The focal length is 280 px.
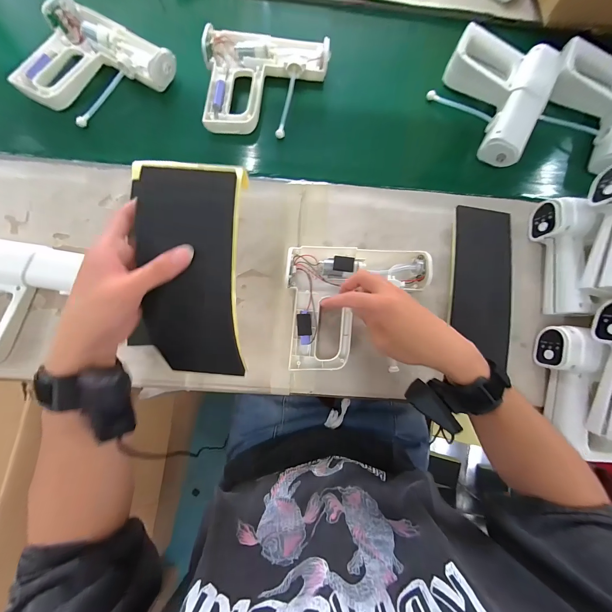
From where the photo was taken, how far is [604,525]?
0.262 meters

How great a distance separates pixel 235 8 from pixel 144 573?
960 millimetres

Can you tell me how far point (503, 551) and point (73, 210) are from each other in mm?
709

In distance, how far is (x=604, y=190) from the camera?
1.285ft

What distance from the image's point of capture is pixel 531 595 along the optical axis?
0.227m

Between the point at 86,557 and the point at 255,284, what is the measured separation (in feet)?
1.131

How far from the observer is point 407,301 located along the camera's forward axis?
0.316 meters

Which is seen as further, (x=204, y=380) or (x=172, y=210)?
(x=204, y=380)

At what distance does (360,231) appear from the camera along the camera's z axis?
45.8cm

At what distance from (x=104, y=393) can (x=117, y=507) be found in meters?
0.154

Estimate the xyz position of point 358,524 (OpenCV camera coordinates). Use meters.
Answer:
(0.058, 0.243, 0.314)

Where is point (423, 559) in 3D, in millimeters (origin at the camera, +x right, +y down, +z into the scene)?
(106, 230, 256)

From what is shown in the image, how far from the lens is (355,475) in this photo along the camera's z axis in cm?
40.2

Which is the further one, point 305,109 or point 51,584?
point 305,109

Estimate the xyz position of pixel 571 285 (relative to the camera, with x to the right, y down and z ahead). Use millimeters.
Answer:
(390, -30, 415)

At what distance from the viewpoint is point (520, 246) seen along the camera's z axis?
0.456 metres

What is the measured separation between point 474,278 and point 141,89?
667 millimetres

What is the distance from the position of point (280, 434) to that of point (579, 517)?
0.402m

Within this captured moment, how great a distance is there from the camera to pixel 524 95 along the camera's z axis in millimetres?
478

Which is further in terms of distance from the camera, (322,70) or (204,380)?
(322,70)

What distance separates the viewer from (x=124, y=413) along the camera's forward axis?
0.252 metres

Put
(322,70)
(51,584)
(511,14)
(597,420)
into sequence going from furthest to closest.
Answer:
(511,14) → (322,70) → (597,420) → (51,584)

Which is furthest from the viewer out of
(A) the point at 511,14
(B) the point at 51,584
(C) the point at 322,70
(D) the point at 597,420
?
(A) the point at 511,14
